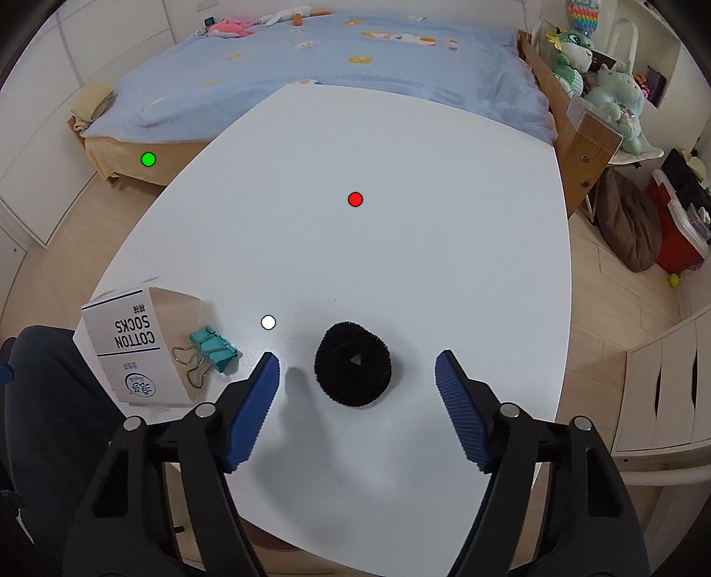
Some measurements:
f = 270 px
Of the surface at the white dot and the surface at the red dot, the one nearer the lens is the surface at the white dot.
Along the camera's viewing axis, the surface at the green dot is 60 centimetres out.
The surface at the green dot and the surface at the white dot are 87 centimetres apart.
